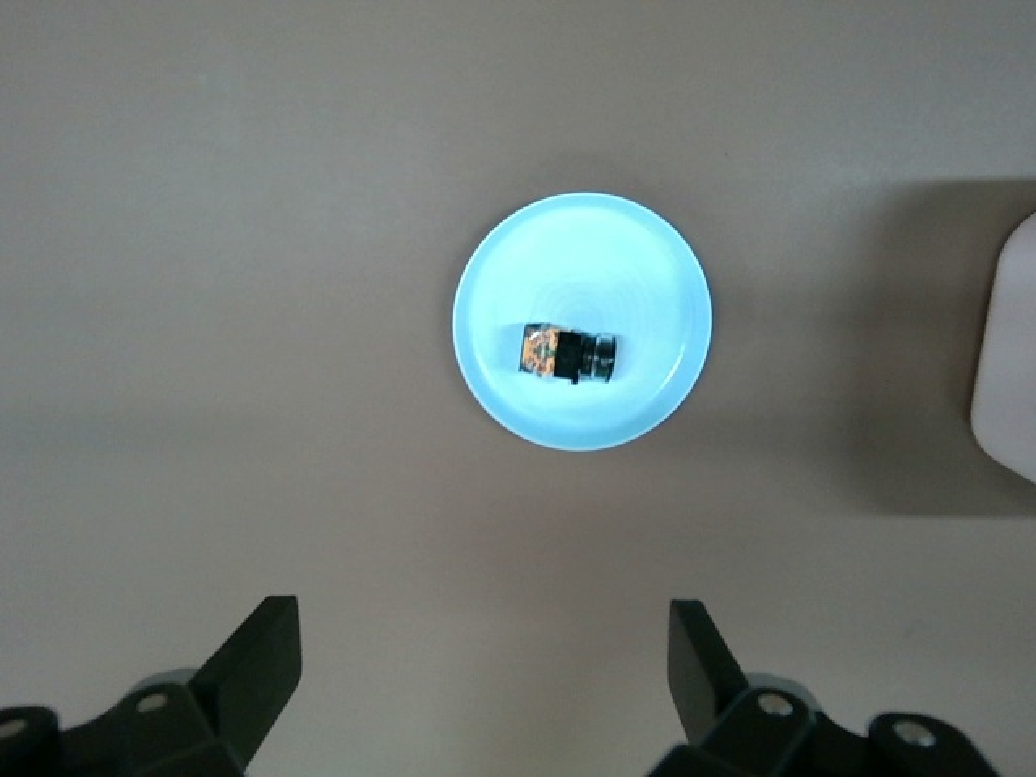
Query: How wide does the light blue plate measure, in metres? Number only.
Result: 0.185
